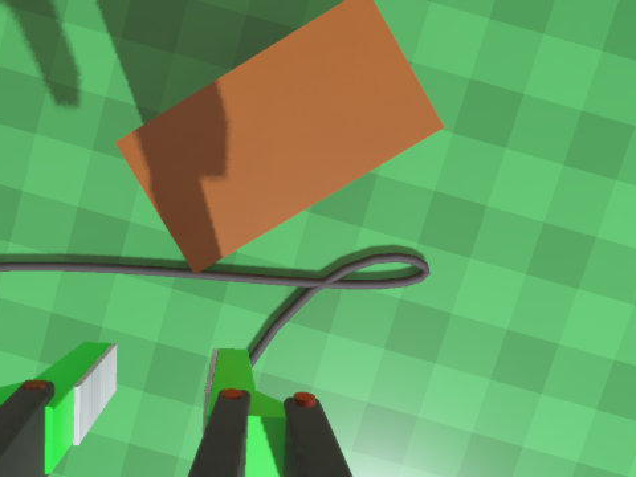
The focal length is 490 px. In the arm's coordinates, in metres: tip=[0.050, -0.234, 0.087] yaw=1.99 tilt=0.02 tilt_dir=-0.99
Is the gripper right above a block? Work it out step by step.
Block: pixel (280, 133)
Where the gripper would land: (198, 305)
Offset right in the picture ≈ 0.030 m
Offset up in the picture ≈ 0.072 m
Picture right, in the arm's axes = (cos(yaw), sin(yaw)) = (cos(1.99), sin(1.99)) = (-0.407, 0.913)
Picture up, in the arm's axes = (-sin(yaw), cos(yaw)) = (-0.913, -0.407)
Move = offset right * picture right + offset up * picture up = 0.030 * (-0.407, 0.913) + 0.072 * (-0.913, -0.407) = (-0.078, -0.002) m
Goal = tip + move = (0.050, -0.234) + (-0.078, -0.002) = (-0.028, -0.236) m
Length of the move = sqrt((-0.078)^2 + (-0.002)^2) = 0.078 m
Lined up (within 0.02 m)? 0.078 >= 0.02, so no
